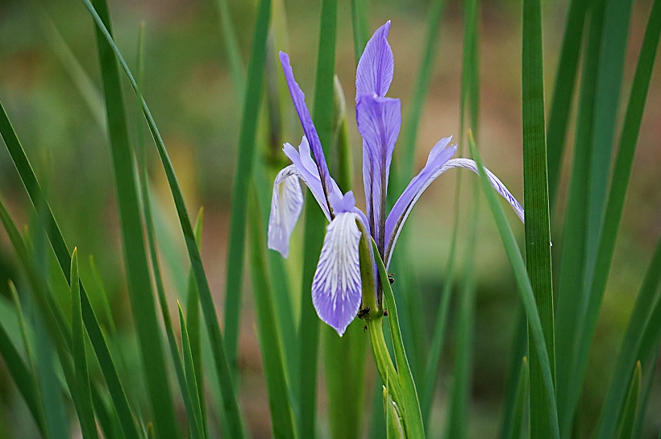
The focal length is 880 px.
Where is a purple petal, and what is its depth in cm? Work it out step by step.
Location: (307, 124)
Edge pixels: (281, 51), (326, 203)
Size in the image = sqrt((326 - 281)**2 + (203 - 51)**2) = 159 px
Real size ~ 3.4 cm
Distance = focal length * real size / size in the image = 880 * 3.4 / 159 = 18.8 cm
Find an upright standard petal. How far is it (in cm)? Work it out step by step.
Location: (378, 155)
Edge pixels: (378, 97), (380, 250)
Size in the image = sqrt((380 - 378)**2 + (250 - 97)**2) = 153 px
Real size ~ 3.3 cm
Distance = focal length * real size / size in the image = 880 * 3.3 / 153 = 19.0 cm
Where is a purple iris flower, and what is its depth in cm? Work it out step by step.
Location: (375, 180)
Edge pixels: (322, 318), (389, 23)
Size in the image = sqrt((389 - 322)**2 + (318 - 23)**2) = 303 px
Real size ~ 6.6 cm
Distance = focal length * real size / size in the image = 880 * 6.6 / 303 = 19.2 cm
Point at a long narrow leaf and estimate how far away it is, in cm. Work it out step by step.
Location: (196, 324)
Edge pixels: (201, 208), (205, 430)
Size in the image = sqrt((205 - 201)**2 + (430 - 208)**2) = 222 px
Real size ~ 5.7 cm
Distance = focal length * real size / size in the image = 880 * 5.7 / 222 = 22.6 cm
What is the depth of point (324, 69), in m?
0.226
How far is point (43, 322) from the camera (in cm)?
19.4
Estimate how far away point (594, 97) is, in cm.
22.7
